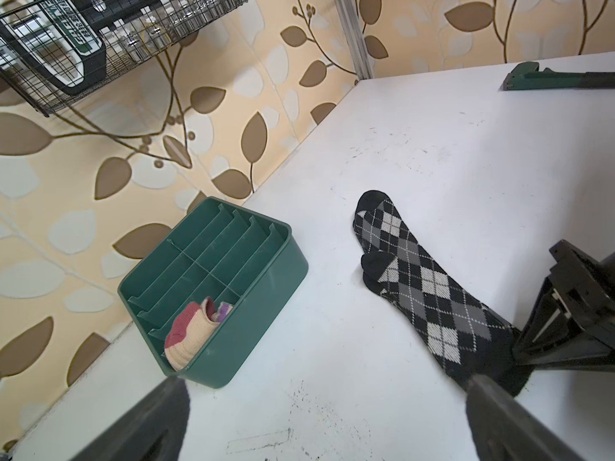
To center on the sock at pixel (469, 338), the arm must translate right.
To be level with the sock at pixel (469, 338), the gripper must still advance 0.162 m.
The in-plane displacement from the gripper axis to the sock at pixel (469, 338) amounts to 0.153 m to the right and 0.145 m down.
